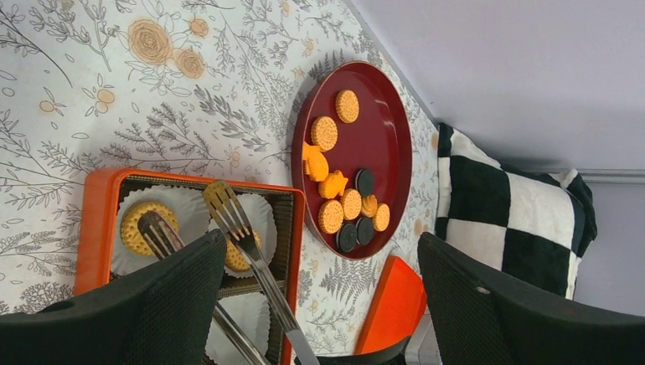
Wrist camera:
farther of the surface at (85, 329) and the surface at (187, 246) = surface at (187, 246)
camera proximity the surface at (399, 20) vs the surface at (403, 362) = surface at (403, 362)
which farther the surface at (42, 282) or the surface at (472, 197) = surface at (472, 197)
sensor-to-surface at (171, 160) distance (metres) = 0.35
